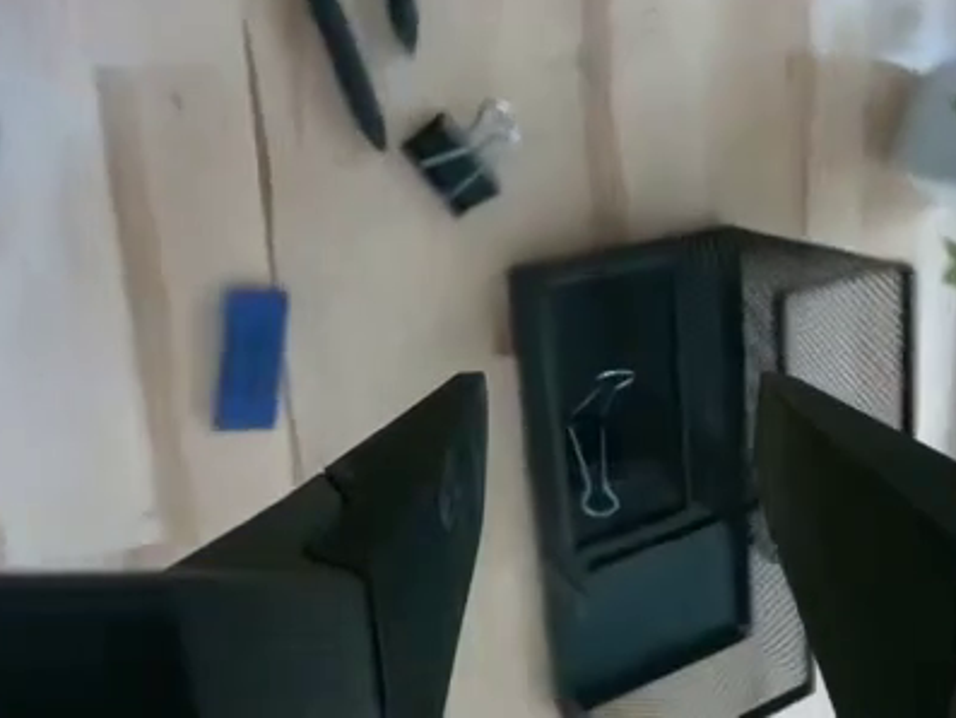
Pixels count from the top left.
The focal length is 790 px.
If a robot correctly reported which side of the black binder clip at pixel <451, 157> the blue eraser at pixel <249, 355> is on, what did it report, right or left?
left
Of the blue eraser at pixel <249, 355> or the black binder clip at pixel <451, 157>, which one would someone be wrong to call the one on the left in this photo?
the black binder clip
